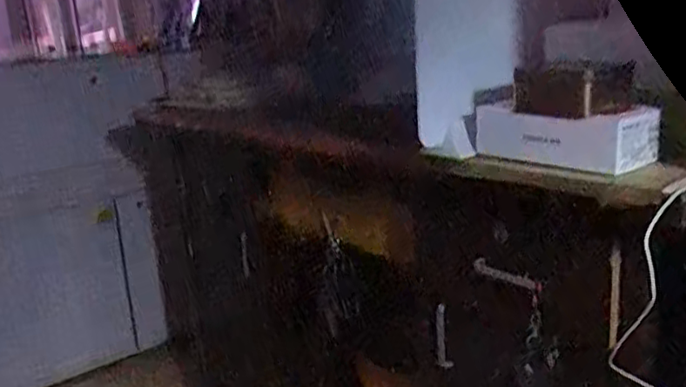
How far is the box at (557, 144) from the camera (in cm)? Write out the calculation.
Edge pixels: (476, 139), (659, 140)
Real size: about 19.7 cm
Size in pixels = sqrt((659 - 476)^2 + (140 - 139)^2) = 183 px
Focal length: about 660 px
Depth = focal length * real size / size in pixels = 660 * 19.7 / 183 = 71.0 cm
